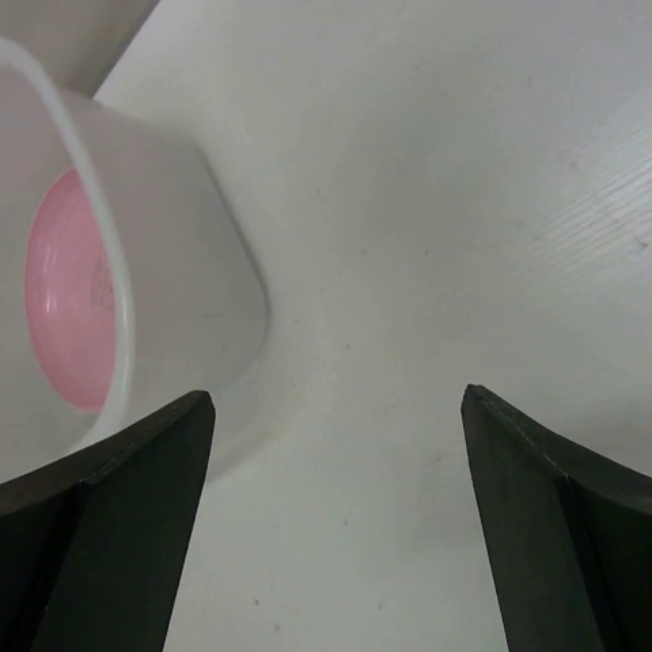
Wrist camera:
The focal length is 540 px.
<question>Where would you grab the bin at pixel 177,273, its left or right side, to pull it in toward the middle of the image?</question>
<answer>Right.</answer>
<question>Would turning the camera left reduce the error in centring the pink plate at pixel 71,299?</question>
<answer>Yes.</answer>
